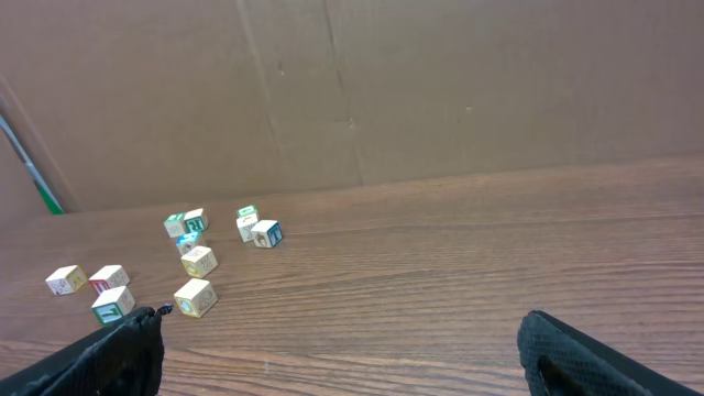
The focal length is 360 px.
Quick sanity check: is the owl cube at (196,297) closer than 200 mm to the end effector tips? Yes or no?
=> no
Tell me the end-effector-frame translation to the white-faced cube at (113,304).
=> left: 282 mm, down: 220 mm, forward: 256 mm
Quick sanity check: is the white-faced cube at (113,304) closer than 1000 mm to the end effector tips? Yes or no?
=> yes
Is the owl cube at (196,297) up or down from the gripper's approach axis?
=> down
